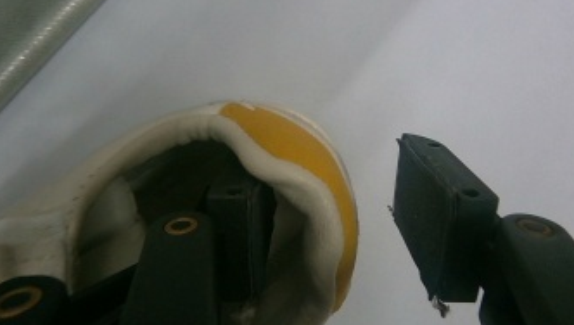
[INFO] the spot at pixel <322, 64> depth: 13.8 centimeters.
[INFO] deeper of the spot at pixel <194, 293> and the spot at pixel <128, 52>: The spot at pixel <128, 52>.
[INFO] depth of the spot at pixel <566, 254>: 6.2 centimeters.
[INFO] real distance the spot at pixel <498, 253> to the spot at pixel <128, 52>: 12.6 centimeters.
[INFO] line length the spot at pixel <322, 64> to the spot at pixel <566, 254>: 9.9 centimeters.
